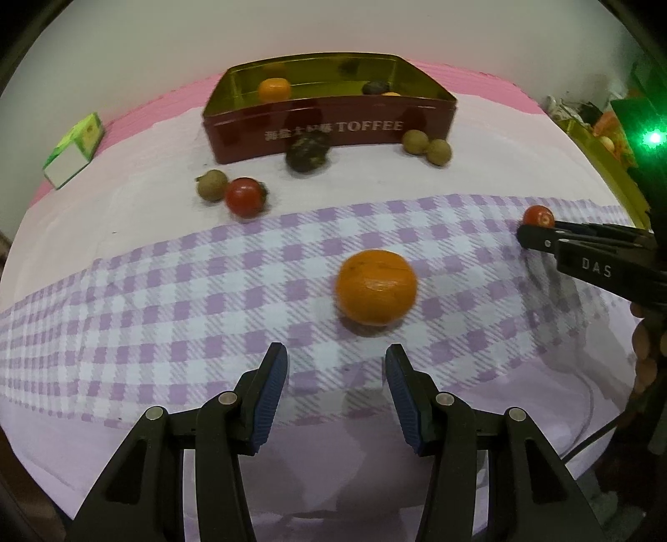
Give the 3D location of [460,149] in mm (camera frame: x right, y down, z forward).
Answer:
(131, -138, 218)

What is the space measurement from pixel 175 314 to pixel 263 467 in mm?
106

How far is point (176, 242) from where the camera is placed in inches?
6.44

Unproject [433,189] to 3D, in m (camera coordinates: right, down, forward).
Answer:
(0.080, -0.076, 0.188)

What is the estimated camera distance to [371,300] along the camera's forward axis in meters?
0.114

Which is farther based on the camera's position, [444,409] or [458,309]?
[458,309]

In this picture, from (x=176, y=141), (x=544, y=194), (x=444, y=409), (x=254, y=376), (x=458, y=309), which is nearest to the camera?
(x=444, y=409)

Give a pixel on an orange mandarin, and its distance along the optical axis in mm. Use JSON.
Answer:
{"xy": [376, 287], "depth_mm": 113}

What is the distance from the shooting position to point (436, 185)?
0.624 ft

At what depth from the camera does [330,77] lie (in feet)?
0.913

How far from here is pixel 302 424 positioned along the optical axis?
11.6 cm

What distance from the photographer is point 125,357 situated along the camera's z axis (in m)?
0.125

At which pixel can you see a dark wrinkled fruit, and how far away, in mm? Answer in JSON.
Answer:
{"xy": [307, 154], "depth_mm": 174}

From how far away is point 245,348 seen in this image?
0.437 ft

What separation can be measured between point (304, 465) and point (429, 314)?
0.108 m

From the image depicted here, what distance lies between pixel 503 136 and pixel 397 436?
359 mm

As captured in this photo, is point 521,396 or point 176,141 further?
point 176,141

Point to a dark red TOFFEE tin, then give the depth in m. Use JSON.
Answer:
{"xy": [334, 131], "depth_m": 0.195}

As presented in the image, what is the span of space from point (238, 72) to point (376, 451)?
1.360ft

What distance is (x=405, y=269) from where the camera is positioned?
119 mm
